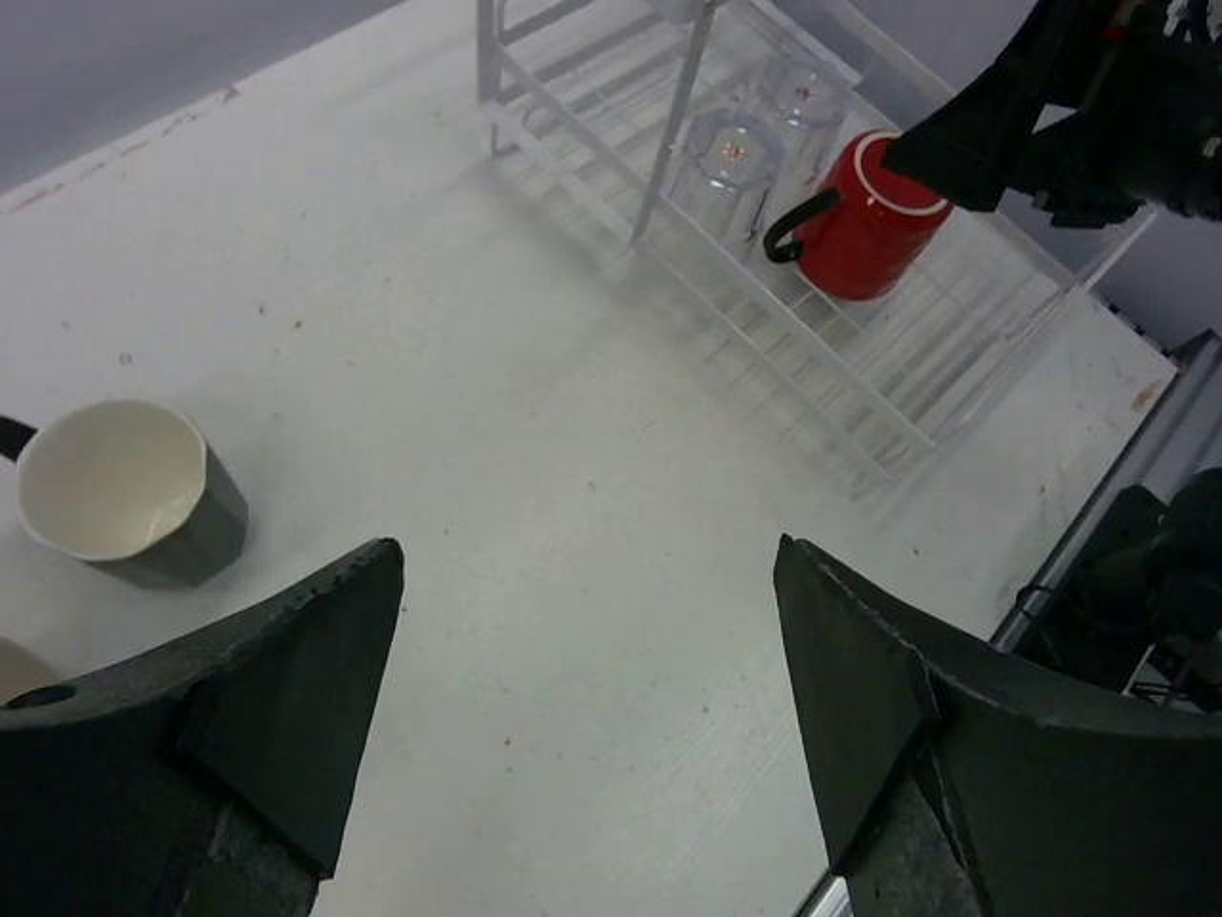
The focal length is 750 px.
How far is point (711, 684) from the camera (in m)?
0.474
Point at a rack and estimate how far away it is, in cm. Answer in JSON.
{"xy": [592, 85], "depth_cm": 64.1}
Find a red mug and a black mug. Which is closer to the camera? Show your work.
Red mug: at (871, 220), depth ≈ 48.6 cm
Black mug: at (125, 488), depth ≈ 36.2 cm
Depths: 36.2 < 48.6
Closer: black mug
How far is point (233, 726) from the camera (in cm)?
8.6
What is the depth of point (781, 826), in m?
0.451
